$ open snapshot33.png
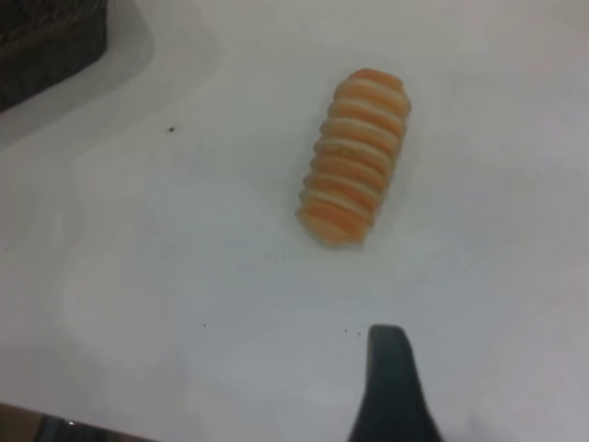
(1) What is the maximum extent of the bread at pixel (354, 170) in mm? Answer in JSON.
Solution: {"result_mm": 146}
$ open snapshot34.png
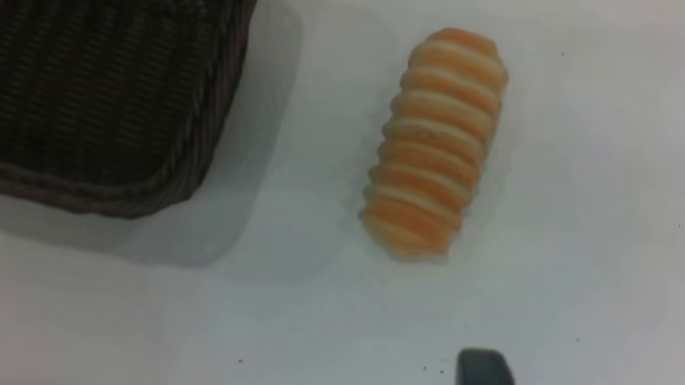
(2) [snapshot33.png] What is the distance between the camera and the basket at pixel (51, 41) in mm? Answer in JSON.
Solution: {"result_mm": 465}
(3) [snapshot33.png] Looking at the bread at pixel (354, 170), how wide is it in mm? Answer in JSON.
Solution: {"result_mm": 63}
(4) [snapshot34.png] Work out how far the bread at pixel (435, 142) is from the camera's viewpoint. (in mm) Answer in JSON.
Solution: {"result_mm": 418}
